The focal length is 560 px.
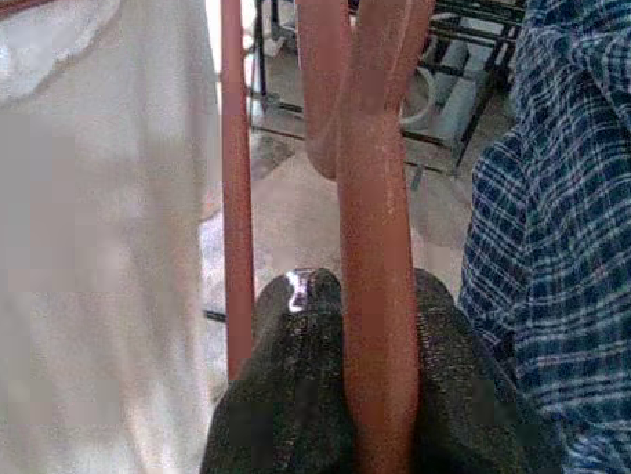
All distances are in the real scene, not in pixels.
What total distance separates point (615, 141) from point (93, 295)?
43.7 cm

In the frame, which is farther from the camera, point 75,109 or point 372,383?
point 75,109

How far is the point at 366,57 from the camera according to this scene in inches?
2.59

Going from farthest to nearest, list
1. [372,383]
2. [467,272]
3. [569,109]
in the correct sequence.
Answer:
[467,272]
[569,109]
[372,383]

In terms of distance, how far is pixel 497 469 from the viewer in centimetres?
5.6

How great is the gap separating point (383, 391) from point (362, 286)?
0.47 inches

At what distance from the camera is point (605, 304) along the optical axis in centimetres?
28.8

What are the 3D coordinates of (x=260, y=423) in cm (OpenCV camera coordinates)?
(-0.6, 2.0, 5.9)

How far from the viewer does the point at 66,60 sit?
367mm

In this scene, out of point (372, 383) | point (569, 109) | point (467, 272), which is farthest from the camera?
point (467, 272)

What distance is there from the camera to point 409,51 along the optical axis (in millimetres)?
65

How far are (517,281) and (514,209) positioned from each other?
0.05 metres

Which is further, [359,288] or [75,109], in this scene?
[75,109]

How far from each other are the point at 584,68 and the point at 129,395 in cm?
55.2

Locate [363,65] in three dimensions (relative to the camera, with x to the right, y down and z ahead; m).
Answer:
(0.006, -0.020, 0.066)

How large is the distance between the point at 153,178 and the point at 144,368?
24.5 cm

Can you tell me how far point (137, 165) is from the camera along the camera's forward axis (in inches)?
18.69

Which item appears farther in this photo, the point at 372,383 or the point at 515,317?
the point at 515,317

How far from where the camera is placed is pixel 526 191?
15.26 inches

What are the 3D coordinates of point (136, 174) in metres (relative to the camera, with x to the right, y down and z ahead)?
(-0.156, -0.053, 0.479)

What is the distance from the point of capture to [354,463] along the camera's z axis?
2.40 inches

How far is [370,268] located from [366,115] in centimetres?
1.8

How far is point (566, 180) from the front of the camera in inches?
12.82
